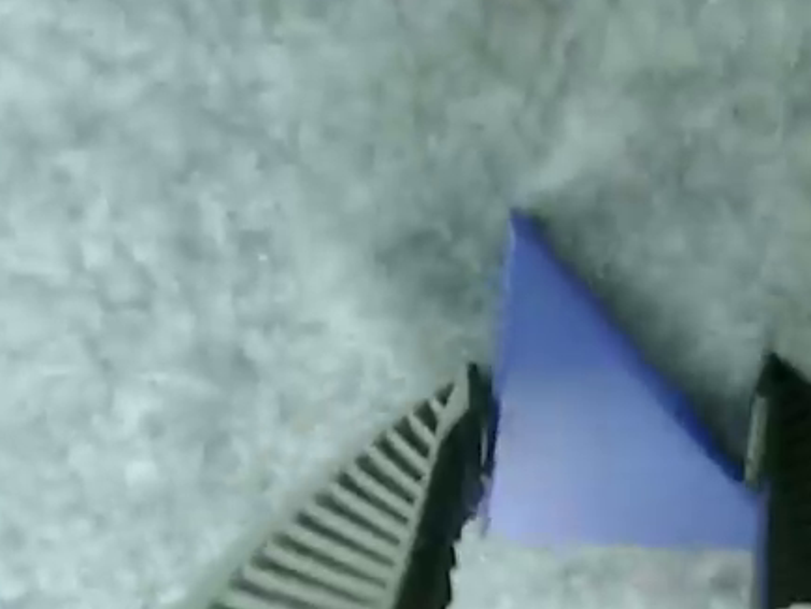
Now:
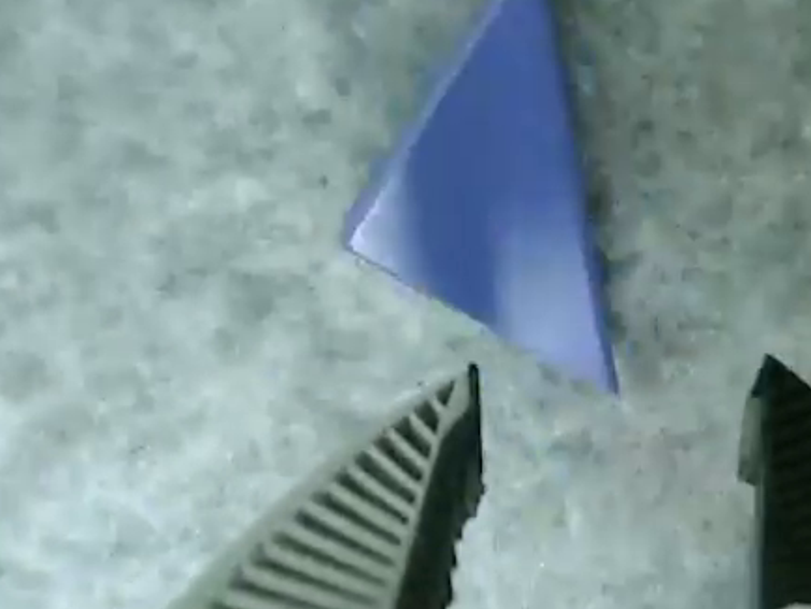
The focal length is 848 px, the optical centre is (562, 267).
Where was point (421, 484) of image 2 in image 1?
on the gripper
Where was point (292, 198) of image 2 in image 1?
hidden
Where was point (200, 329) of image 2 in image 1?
out of view
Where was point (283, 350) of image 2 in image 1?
out of view
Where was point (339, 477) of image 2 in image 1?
on the gripper
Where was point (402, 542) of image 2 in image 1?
on the gripper
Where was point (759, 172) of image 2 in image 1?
out of view
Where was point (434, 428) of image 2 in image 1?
on the gripper
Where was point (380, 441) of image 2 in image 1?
on the gripper
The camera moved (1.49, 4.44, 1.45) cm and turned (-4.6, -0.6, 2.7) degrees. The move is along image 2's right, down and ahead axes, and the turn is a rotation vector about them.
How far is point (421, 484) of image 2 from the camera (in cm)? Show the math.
In image 1: it moves with the camera, so can't triangulate
Estimated depth ≈ 9.8 cm
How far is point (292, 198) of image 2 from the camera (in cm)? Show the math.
In image 1: hidden, so can't triangulate
Estimated depth ≈ 11.5 cm
